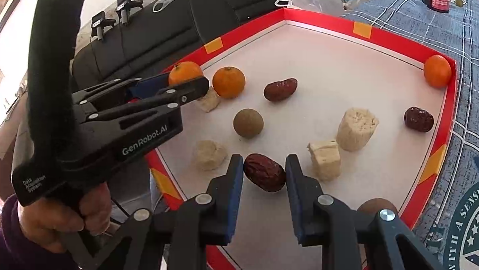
Sorting the image centre and the dark date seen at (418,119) by x ascending, which comes first, the centre or the object?
(1) the object (2) the centre

2

If the brown round fruit seen at (247,120) got shoved toward the dark date, would it move to the right from the camera's view?
(1) yes (2) no

1

